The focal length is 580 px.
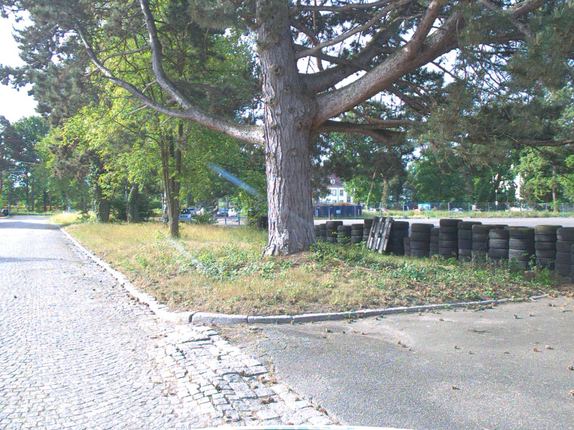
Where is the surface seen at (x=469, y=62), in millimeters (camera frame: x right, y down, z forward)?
(2410, -1930, 7684)

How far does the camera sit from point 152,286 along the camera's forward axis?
10.3m

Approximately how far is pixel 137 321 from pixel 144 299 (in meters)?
1.91

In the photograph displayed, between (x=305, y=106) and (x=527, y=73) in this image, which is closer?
(x=527, y=73)

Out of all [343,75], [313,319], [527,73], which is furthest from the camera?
[343,75]

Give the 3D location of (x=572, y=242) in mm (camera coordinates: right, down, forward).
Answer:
(6071, 560, 12436)

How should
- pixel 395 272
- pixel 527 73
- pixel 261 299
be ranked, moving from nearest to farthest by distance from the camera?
pixel 527 73, pixel 261 299, pixel 395 272

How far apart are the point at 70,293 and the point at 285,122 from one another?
513cm

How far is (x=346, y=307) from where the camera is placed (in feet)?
27.0

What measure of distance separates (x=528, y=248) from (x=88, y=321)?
10025 mm

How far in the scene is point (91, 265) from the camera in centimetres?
1639

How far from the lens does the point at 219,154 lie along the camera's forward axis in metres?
25.4

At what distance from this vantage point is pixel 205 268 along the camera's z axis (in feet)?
36.6

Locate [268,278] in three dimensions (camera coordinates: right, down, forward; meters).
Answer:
(-0.30, 0.99, 9.44)

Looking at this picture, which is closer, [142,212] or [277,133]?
[277,133]

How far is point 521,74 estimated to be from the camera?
5514 millimetres

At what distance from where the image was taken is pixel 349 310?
8.16m

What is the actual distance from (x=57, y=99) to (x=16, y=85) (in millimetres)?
20698

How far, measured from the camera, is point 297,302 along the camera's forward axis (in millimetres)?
8280

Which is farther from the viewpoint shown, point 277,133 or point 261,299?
point 277,133

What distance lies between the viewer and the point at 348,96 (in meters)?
11.4

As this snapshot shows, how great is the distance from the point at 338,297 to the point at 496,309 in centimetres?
229

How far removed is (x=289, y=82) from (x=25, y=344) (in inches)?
280
